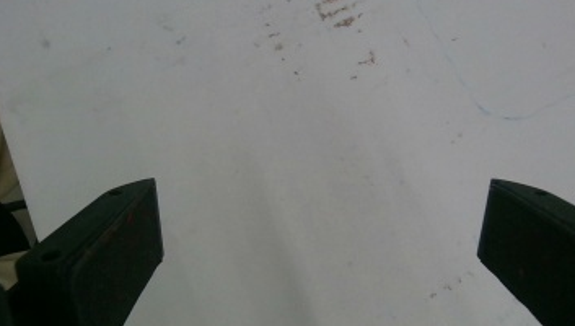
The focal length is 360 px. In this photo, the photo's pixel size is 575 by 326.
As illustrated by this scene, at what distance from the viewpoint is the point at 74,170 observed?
21.7 centimetres

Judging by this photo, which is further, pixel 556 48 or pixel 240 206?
pixel 556 48

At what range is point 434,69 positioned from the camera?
0.857ft

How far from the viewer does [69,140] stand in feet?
0.725

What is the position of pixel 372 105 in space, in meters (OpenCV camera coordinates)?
(0.059, -0.040, 0.249)

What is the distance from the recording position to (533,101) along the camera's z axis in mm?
264

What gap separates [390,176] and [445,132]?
0.176 feet

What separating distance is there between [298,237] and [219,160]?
7.0 cm

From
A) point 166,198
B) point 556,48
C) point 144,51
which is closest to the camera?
point 166,198

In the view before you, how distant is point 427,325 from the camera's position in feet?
0.708

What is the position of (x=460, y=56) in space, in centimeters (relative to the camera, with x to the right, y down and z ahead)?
(12.9, -8.0, 26.6)

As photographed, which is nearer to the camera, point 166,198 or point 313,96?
point 166,198

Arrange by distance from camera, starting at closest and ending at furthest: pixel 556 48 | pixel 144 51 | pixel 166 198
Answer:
pixel 166 198
pixel 144 51
pixel 556 48

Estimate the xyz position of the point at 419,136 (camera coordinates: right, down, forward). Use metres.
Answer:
(0.092, -0.019, 0.247)

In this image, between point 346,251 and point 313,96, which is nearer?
point 346,251

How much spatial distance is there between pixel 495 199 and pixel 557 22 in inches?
11.06

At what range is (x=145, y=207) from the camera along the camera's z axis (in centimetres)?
8.6

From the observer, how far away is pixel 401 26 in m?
0.267

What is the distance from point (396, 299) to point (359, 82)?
147mm

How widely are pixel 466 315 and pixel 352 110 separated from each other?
15.1cm

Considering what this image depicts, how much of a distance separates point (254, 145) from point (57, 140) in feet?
0.404

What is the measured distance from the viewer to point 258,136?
23.4cm

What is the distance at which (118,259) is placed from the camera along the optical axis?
0.073m
